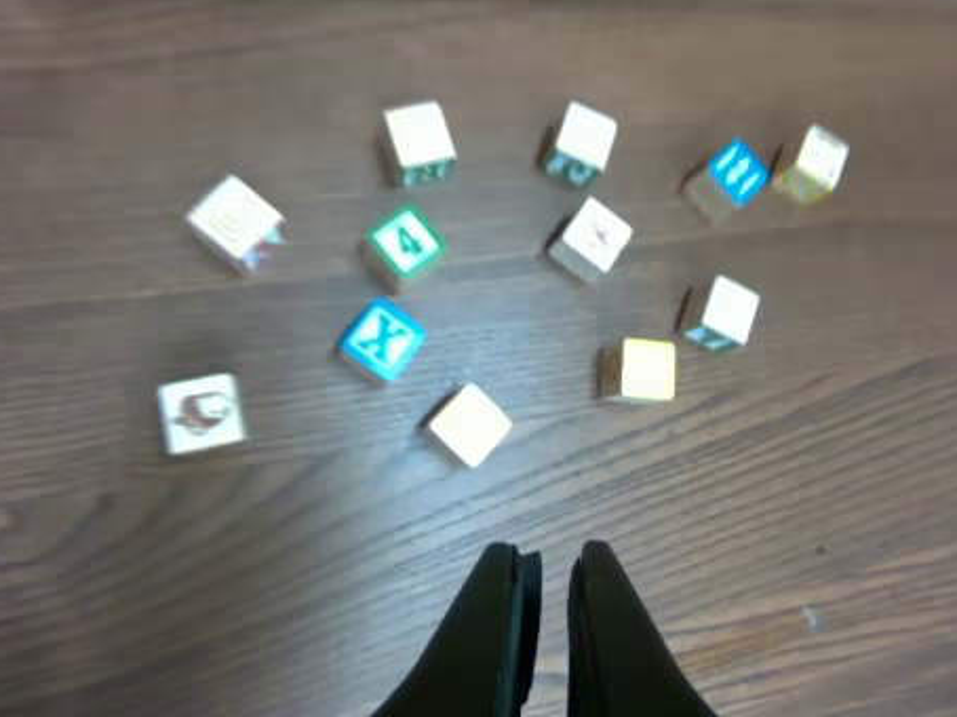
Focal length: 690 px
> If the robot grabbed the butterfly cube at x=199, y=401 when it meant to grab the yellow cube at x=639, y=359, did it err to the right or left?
left
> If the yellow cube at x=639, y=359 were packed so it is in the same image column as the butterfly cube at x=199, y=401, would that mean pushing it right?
no
